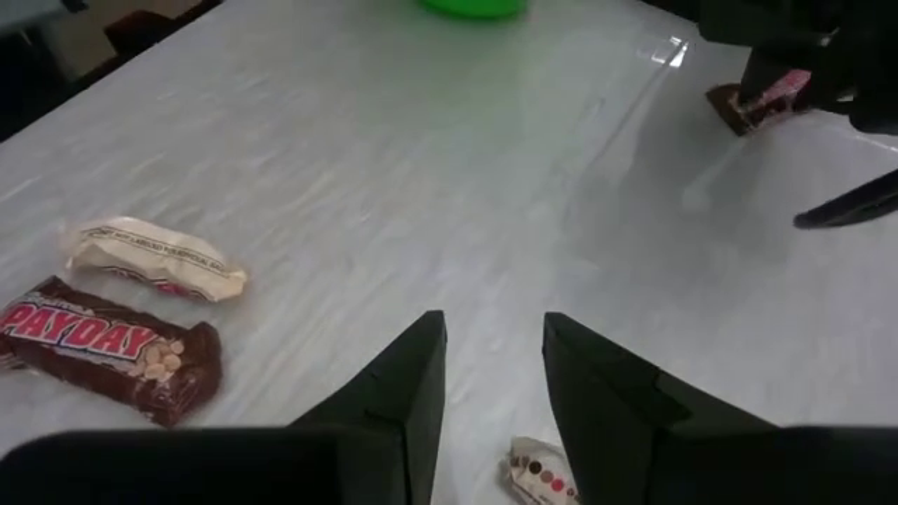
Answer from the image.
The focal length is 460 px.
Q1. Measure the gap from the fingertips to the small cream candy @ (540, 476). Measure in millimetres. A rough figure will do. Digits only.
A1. 90

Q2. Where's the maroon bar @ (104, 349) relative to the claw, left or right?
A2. left

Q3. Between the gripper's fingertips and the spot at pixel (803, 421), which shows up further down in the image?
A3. the spot at pixel (803, 421)

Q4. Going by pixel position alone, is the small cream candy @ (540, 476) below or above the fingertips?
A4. below

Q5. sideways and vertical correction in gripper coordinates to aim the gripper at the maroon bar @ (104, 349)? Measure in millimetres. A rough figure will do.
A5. left 136, then down 34

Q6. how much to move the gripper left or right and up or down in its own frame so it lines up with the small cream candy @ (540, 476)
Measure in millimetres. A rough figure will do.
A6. right 23, then down 80

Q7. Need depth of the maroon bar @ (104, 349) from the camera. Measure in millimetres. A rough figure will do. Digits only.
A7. 163

